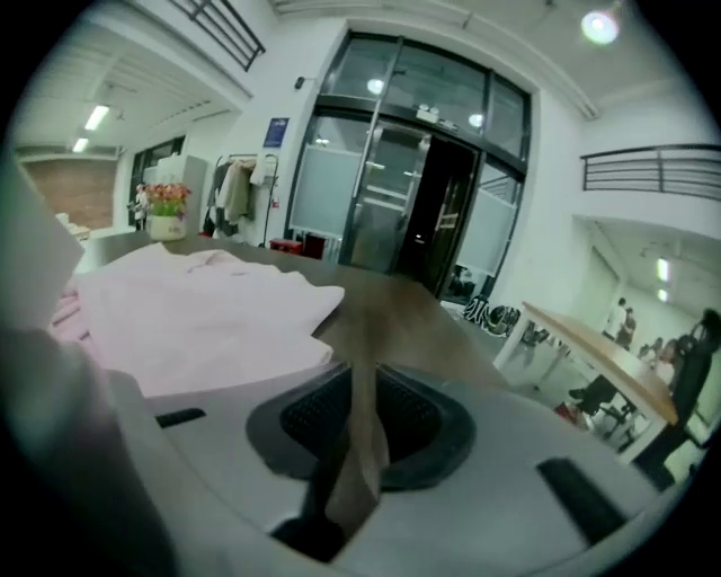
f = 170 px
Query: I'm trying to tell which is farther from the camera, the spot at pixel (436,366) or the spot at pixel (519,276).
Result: the spot at pixel (519,276)
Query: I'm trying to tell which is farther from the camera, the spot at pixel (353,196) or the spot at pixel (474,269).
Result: the spot at pixel (474,269)
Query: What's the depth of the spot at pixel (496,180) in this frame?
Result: 2.07 metres
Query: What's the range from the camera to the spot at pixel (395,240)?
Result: 2.40 metres
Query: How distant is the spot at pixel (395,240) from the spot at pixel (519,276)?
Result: 2.09 metres
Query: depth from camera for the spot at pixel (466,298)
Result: 2.75 metres
